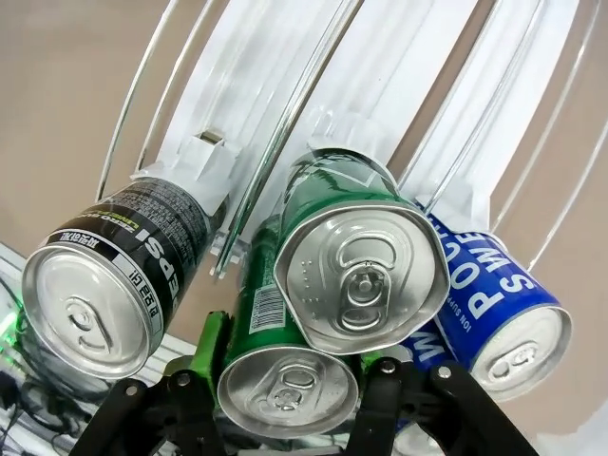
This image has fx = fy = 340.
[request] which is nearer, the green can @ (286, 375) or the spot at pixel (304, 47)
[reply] the green can @ (286, 375)
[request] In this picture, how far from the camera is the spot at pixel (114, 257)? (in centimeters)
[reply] 9 cm or so.
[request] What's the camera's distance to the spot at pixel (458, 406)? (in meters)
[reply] I'd estimate 0.08 m.
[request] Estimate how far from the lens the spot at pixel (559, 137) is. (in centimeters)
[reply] That's 21 cm.
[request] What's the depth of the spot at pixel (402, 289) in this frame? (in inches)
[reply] It's 4 in away.
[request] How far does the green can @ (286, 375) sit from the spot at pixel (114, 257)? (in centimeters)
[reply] Estimated: 7 cm.
